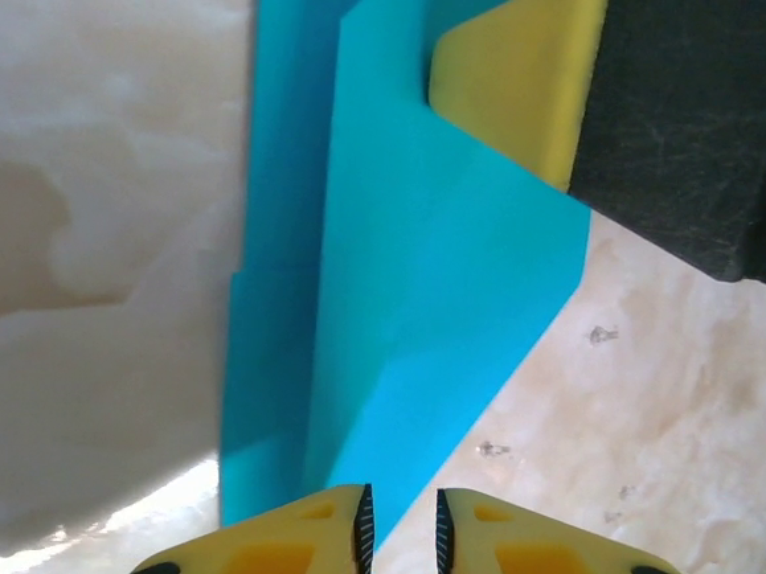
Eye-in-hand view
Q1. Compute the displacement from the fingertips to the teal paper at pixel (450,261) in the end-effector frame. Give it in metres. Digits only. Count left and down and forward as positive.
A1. [-0.011, -0.029, +0.052]

